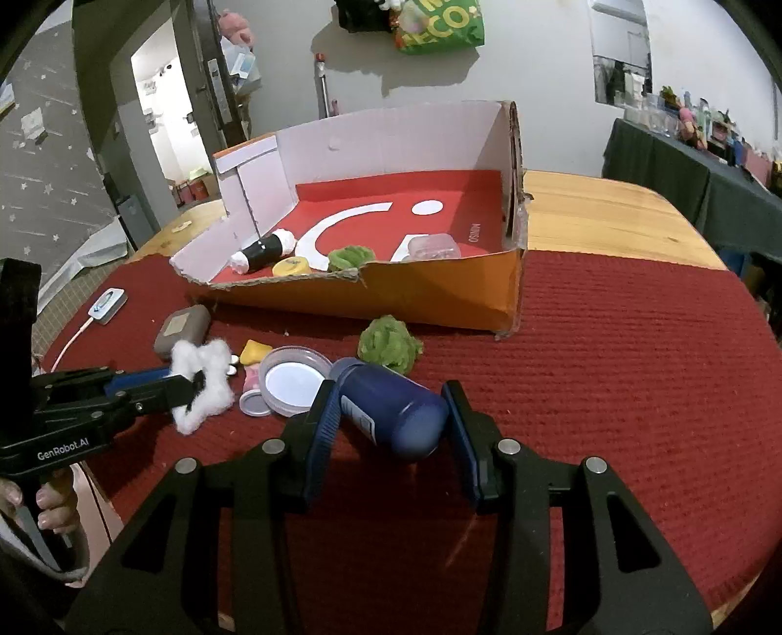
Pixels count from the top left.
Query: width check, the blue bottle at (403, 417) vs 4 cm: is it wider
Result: nope
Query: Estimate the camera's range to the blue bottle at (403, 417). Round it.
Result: approximately 9 cm
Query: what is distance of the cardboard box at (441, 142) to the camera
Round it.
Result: approximately 28 cm
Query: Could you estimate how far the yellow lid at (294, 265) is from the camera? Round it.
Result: approximately 23 cm
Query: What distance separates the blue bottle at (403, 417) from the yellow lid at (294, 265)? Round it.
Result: approximately 18 cm
